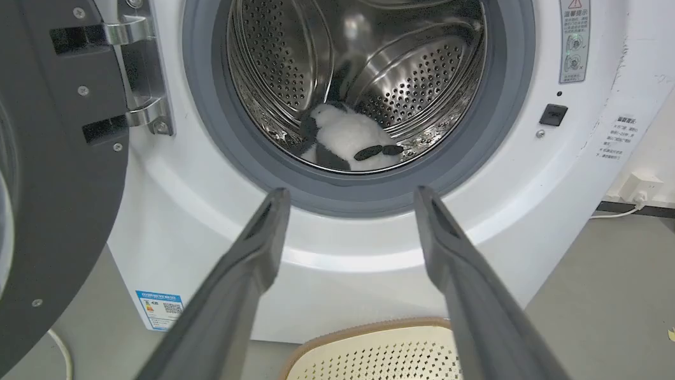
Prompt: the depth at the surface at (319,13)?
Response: Along the camera's viewing axis, the surface at (319,13) is 61.2 cm out.

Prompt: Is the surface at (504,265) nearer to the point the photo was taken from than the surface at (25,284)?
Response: no

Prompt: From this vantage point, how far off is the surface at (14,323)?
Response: The camera is separated from the surface at (14,323) by 27.6 cm.

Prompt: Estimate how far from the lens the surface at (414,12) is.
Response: The surface at (414,12) is at a depth of 60.1 cm.

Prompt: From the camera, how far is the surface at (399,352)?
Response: Seen from the camera, the surface at (399,352) lies at a depth of 49.5 cm.

